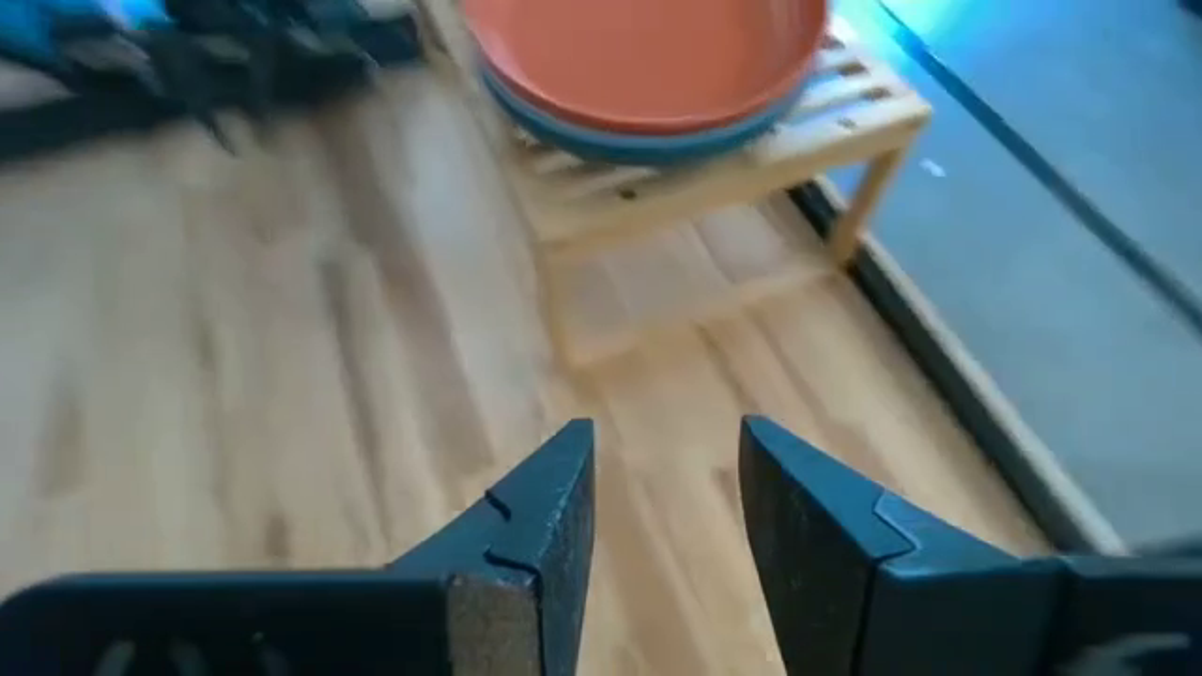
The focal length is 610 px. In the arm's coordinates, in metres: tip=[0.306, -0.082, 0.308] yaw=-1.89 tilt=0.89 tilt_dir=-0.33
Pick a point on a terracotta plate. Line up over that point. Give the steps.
Terracotta plate: pixel (639, 46)
Spot straight below the gripper: (623, 622)
Gap right in the image ~ 0.005 m
Gap up in the image ~ 0.280 m
Image right, in the arm's axes = (cos(yaw), sin(yaw)) = (cos(-1.89), sin(-1.89)) = (-0.314, -0.949)
Image up, in the arm's axes = (-sin(yaw), cos(yaw)) = (0.949, -0.314)
Move = gap right * image right + gap up * image up = 0.005 * (-0.314, -0.949) + 0.280 * (0.949, -0.314) = (0.264, -0.093) m
Target = tip + move = (0.306, -0.082) + (0.264, -0.093) = (0.570, -0.175) m
Length of the move = sqrt(0.264**2 + (-0.093)**2) = 0.280 m
Already lined up (within 0.02 m)? 0.280 >= 0.02, so no
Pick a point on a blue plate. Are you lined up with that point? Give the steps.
Blue plate: pixel (620, 138)
Spot straight below the gripper: (623, 622)
Gap right in the image ~ -0.007 m
Gap up in the image ~ 0.193 m
Image right, in the arm's axes = (cos(yaw), sin(yaw)) = (cos(-1.89), sin(-1.89)) = (-0.314, -0.949)
Image up, in the arm's axes = (-sin(yaw), cos(yaw)) = (0.949, -0.314)
Move = gap right * image right + gap up * image up = -0.007 * (-0.314, -0.949) + 0.193 * (0.949, -0.314) = (0.185, -0.054) m
Target = tip + move = (0.306, -0.082) + (0.185, -0.054) = (0.491, -0.136) m
Length of the move = sqrt(0.185**2 + (-0.054)**2) = 0.193 m
Lined up (within 0.02 m)? 0.193 >= 0.02, so no
